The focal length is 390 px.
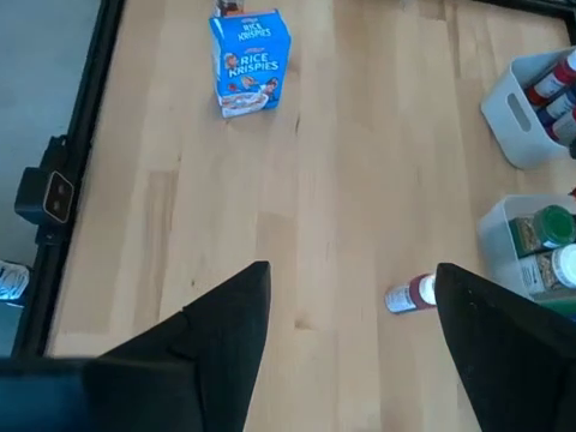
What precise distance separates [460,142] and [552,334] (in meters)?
0.529

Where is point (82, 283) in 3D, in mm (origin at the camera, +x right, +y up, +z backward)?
(-208, -69, -413)

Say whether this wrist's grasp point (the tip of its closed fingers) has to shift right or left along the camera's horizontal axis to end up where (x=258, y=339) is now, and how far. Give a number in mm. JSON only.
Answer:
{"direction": "left", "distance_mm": 27}

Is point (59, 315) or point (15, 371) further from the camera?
point (59, 315)

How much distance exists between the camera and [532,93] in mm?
558

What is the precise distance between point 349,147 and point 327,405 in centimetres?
30.8

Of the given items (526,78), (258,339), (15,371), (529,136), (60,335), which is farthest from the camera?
(526,78)

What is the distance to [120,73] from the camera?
49.6 centimetres

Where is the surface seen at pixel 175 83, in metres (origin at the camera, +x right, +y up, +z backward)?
(-0.140, 0.167, -0.501)

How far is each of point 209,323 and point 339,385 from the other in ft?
1.262

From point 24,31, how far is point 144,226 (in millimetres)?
1425

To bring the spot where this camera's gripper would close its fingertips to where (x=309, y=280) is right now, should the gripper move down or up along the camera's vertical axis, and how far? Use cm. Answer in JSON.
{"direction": "down", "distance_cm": 5.5}

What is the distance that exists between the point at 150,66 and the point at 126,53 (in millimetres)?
35

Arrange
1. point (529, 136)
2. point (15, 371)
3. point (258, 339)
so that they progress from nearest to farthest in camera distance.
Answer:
point (15, 371) → point (258, 339) → point (529, 136)

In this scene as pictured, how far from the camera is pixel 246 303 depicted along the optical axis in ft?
0.267

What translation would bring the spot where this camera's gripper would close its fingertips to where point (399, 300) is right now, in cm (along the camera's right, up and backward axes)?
(10.1, -7.4, -30.8)

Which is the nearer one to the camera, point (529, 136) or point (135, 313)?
point (135, 313)

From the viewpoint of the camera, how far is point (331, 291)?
44.3 centimetres

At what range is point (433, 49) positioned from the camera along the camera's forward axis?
22.96 inches

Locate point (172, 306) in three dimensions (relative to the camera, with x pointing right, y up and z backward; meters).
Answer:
(-0.119, -0.094, -0.417)

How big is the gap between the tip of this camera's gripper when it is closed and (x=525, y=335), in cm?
4.9

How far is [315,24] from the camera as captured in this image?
1.851ft

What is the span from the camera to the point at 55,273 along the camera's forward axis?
16.16 inches

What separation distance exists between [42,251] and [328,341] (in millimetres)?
309

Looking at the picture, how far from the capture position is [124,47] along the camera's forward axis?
0.508 meters

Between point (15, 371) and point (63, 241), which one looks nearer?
point (15, 371)

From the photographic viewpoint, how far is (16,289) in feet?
3.668
